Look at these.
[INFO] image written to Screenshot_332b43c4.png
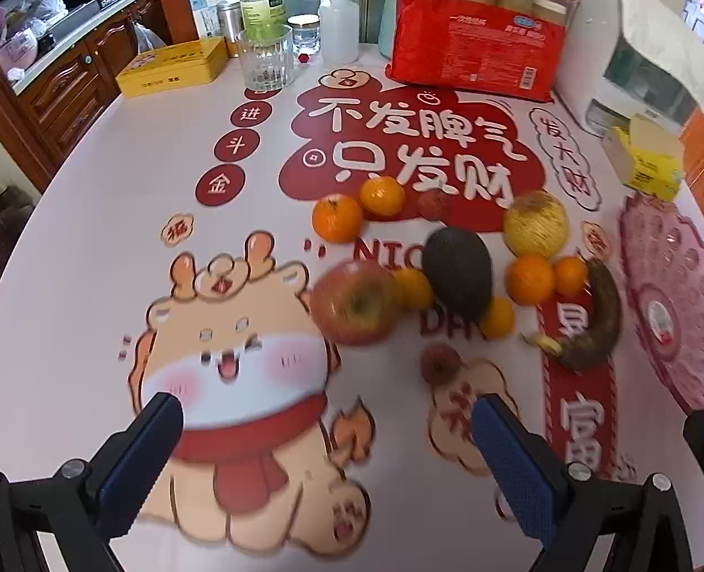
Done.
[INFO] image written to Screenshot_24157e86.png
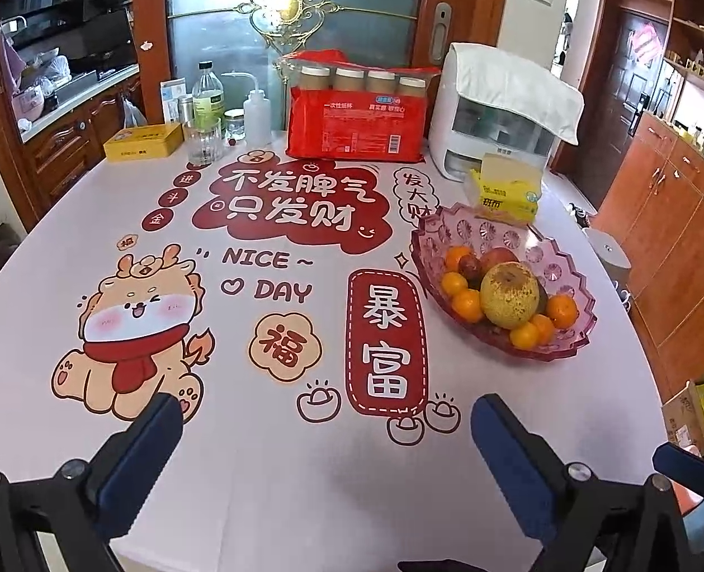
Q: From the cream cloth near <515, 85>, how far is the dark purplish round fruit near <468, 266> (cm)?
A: 39.9
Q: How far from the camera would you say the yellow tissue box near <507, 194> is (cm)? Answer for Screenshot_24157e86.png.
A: 59.0
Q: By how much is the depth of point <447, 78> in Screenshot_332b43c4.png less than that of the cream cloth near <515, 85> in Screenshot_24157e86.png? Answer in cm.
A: 9.0
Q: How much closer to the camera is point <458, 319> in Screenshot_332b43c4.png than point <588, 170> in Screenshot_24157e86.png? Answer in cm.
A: 221.1
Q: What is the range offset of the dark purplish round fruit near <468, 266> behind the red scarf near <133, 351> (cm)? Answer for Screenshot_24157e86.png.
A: 9.4
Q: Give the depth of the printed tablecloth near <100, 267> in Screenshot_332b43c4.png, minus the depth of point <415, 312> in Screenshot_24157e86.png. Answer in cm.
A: -14.6
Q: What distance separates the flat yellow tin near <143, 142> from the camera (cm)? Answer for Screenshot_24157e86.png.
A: 62.9
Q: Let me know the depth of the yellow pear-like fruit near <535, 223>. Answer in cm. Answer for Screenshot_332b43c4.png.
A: 27.3
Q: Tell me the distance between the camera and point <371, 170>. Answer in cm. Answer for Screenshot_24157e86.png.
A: 67.8
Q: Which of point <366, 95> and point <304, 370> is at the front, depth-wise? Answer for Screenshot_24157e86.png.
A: point <304, 370>
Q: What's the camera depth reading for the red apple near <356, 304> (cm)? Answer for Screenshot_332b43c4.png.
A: 23.0
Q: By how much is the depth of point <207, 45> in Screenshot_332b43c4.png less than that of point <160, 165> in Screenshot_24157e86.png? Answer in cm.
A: 19.9
